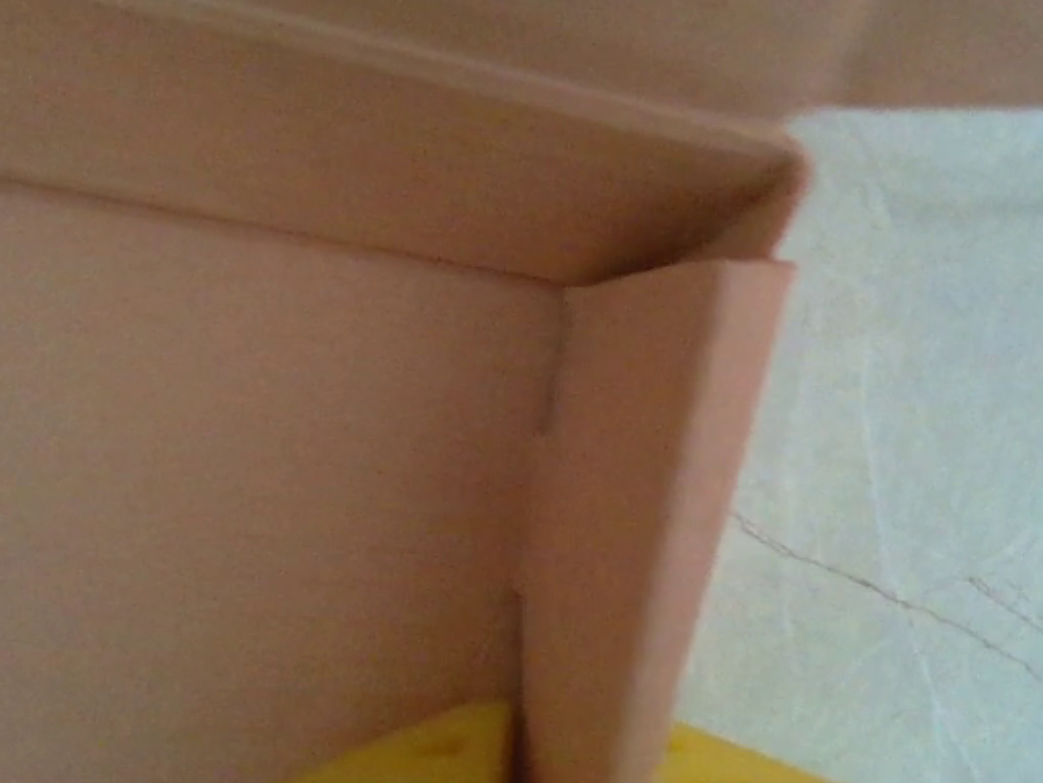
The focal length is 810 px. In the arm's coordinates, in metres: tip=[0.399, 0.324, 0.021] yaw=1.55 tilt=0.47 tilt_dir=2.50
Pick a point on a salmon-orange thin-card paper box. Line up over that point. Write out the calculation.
Salmon-orange thin-card paper box: at (332, 283)
Where the gripper would land: (534, 728)
Offset right in the picture ≈ -0.022 m
Offset up in the picture ≈ 0.053 m
Picture right, in the arm's axes = (cos(yaw), sin(yaw)) = (cos(1.55), sin(1.55)) = (0.021, 1.000)
Picture up, in the arm's axes = (-sin(yaw), cos(yaw)) = (-1.000, 0.021)
Move = offset right · picture right + offset up · picture up = -0.022 · (0.021, 1.000) + 0.053 · (-1.000, 0.021) = (-0.053, -0.021) m
New position = tip + move = (0.399, 0.324) + (-0.053, -0.021) = (0.346, 0.303) m
Distance to move = √((-0.053)² + (-0.021)²) = 0.057 m
Already lined up (within 0.02 m)? 0.057 ≥ 0.02, so no
